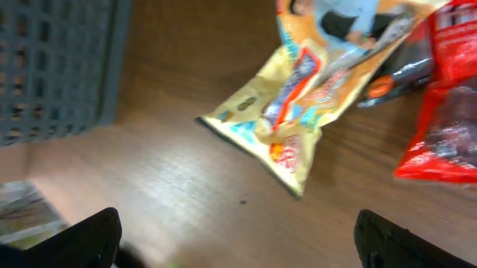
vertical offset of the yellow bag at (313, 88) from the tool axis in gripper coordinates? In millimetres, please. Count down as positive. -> -21
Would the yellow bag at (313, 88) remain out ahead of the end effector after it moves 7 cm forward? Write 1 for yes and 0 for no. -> 1
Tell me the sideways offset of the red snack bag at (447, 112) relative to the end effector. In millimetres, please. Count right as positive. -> 157
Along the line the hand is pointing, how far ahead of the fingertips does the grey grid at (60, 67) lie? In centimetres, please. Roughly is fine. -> 28
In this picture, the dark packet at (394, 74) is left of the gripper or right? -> right
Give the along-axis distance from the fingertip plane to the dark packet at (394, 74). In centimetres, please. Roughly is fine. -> 13
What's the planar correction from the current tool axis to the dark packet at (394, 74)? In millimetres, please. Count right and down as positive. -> 128, -33
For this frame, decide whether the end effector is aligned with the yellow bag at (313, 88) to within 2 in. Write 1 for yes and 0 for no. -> 0
